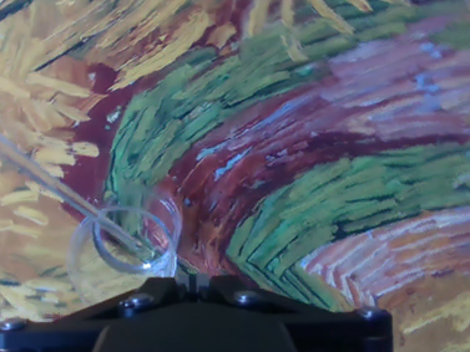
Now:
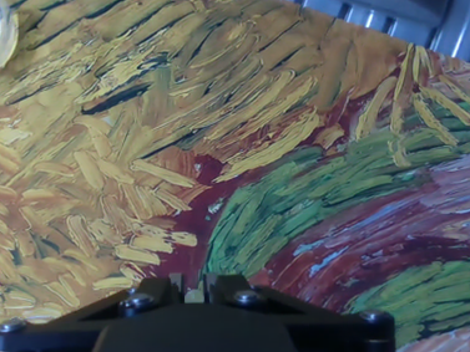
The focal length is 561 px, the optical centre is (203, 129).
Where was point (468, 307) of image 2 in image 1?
[383, 205]
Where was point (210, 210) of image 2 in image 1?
[108, 119]
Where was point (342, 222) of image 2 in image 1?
[242, 122]
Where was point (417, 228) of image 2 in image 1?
[320, 124]
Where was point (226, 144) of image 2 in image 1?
[118, 51]
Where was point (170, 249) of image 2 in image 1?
[72, 161]
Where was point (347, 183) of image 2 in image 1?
[244, 82]
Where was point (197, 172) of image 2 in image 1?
[92, 81]
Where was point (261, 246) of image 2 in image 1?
[163, 153]
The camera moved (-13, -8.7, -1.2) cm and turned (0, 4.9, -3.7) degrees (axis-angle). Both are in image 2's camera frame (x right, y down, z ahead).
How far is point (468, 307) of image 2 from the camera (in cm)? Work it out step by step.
In image 1: (383, 205)
Lens distortion: small
Without the rotation = (383, 205) rotated by (0, -4.9, 3.7) degrees = (326, 213)
Shift in x = 326 - 468 = -142 px
Pixels from centre = 326 - 203 = 123 px
Depth = (focal length * move right - pixels from centre * move ahead) / shift = (561 * (-13) - 123 * (-1.2)) / (-142) = (-7293 - (-147.6)) / (-142) = -7145.4 / (-142) = 50.3 cm
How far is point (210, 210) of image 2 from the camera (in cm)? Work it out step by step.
In image 1: (108, 119)
Lens distortion: small
Without the rotation = (108, 119) rotated by (0, -4.9, 3.7) degrees = (59, 111)
Shift in x = 59 - 210 = -151 px
Pixels from centre = 59 - 203 = -144 px
Depth = (focal length * move right - pixels from centre * move ahead) / shift = (561 * (-13) - (-144) * (-1.2)) / (-151) = (-7293 - 172.8) / (-151) = -7465.8 / (-151) = 49.4 cm
